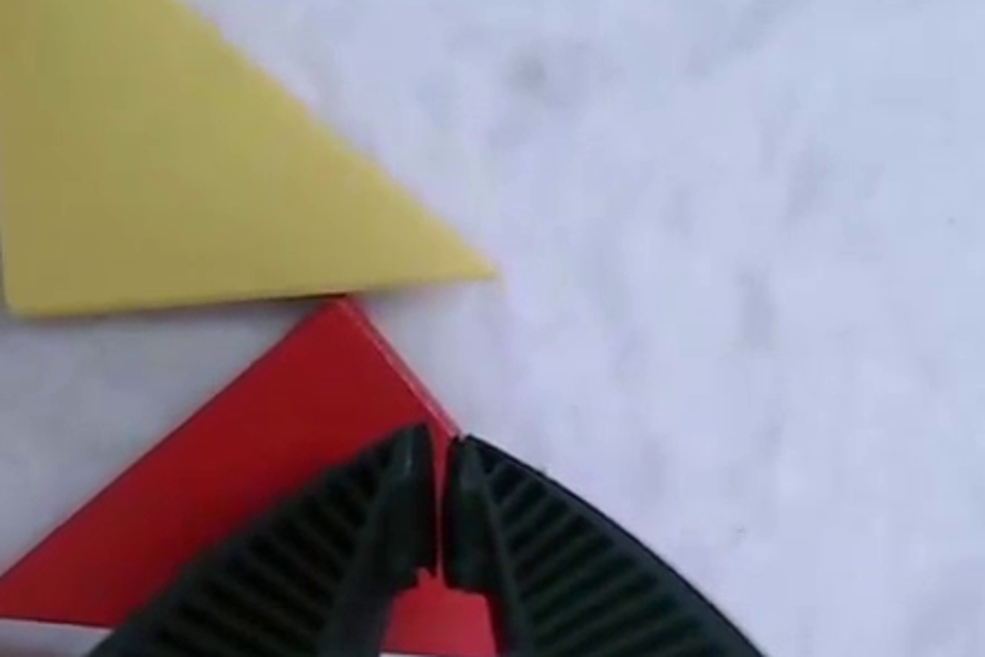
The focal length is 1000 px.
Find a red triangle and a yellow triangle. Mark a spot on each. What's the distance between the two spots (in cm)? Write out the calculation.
Red triangle: pixel (333, 388), depth ≈ 14.2 cm
Yellow triangle: pixel (164, 178), depth ≈ 14.1 cm
Gap in the image plane ≈ 3.8 cm
Depth gap = 14.2 − 14.1 = 0.1 cm
Distance = √(gap in the image plane² + depth gap²) = √(3.8² + 0.1²) = 3.8 cm
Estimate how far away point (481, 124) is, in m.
0.15
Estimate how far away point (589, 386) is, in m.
0.15
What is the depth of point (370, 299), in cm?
14.7
